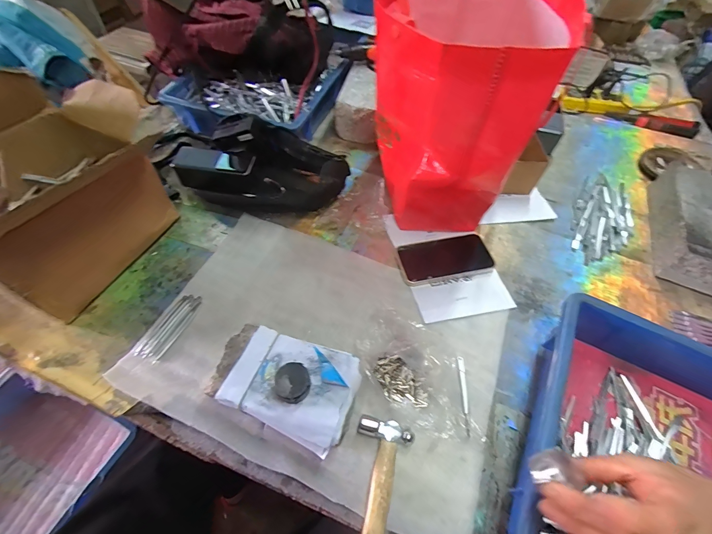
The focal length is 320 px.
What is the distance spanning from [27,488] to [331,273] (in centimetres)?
60.1

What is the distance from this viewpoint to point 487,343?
17.23 inches

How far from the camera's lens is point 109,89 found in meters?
0.390

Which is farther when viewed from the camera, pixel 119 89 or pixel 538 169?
pixel 538 169

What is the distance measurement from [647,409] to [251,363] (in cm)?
47.3

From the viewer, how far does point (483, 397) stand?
1.299 ft

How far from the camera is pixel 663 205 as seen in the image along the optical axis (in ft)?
1.818

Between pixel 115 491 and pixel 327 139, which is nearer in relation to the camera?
pixel 115 491

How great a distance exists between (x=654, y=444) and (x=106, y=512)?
60.6 centimetres

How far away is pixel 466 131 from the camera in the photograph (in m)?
0.378

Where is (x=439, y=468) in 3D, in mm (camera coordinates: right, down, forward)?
(91, 220, 353)

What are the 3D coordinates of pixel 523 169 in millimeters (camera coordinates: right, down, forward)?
(293, -171, 564)

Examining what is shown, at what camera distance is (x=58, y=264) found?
375 mm

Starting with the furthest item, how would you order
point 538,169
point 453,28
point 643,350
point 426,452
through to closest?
point 538,169, point 453,28, point 643,350, point 426,452

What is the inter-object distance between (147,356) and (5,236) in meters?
0.184

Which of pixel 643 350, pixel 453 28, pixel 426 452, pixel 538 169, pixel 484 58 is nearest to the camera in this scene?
pixel 484 58

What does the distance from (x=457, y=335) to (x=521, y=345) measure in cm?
8.6

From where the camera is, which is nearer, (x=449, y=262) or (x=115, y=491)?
(x=115, y=491)

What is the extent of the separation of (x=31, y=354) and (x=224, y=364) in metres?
0.243

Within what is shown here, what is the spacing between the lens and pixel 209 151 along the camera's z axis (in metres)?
0.592

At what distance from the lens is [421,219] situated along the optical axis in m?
0.530

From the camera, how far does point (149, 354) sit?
0.403 m

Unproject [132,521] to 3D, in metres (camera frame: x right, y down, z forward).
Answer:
(-0.239, 0.273, 0.346)
